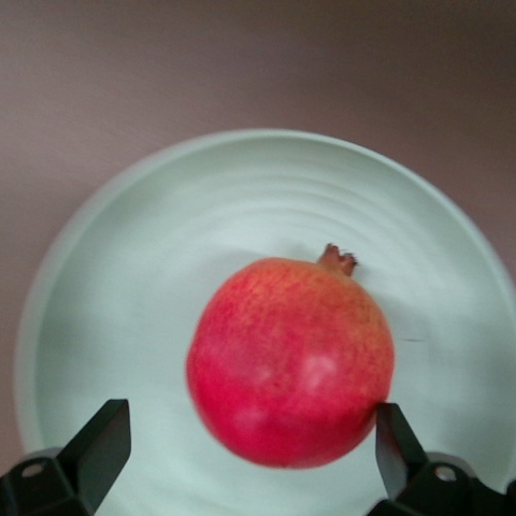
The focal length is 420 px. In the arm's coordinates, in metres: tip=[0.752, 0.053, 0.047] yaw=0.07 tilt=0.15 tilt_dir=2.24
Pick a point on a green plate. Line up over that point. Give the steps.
Green plate: at (130, 290)
Where the gripper would land: (255, 411)
Gap right in the picture ~ -0.067 m
Gap up in the picture ~ 0.045 m
Picture right, in the arm's axes = (cos(yaw), sin(yaw)) = (cos(0.07), sin(0.07)) = (0.998, 0.070)
Picture up, in the arm's axes = (-sin(yaw), cos(yaw)) = (-0.070, 0.998)
Move = gap right * picture right + gap up * picture up = -0.067 * (0.998, 0.070) + 0.045 * (-0.070, 0.998) = (-0.070, 0.040) m
Goal = tip + move = (0.752, 0.053) + (-0.070, 0.040) = (0.682, 0.093) m
Length of the move = sqrt((-0.070)**2 + 0.040**2) = 0.081 m
Lined up before moving (within 0.02 m)? 0.081 >= 0.02, so no
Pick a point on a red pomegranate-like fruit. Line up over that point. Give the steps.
Red pomegranate-like fruit: at (290, 360)
Where the gripper would land: (255, 411)
Gap right in the picture ~ 0.016 m
Gap up in the picture ~ 0.026 m
Picture right, in the arm's axes = (cos(yaw), sin(yaw)) = (cos(0.07), sin(0.07)) = (0.998, 0.070)
Picture up, in the arm's axes = (-sin(yaw), cos(yaw)) = (-0.070, 0.998)
Move = gap right * picture right + gap up * picture up = 0.016 * (0.998, 0.070) + 0.026 * (-0.070, 0.998) = (0.014, 0.027) m
Goal = tip + move = (0.752, 0.053) + (0.014, 0.027) = (0.766, 0.080) m
Length of the move = sqrt(0.014**2 + 0.027**2) = 0.030 m
Lined up before moving (within 0.02 m)? 0.030 >= 0.02, so no
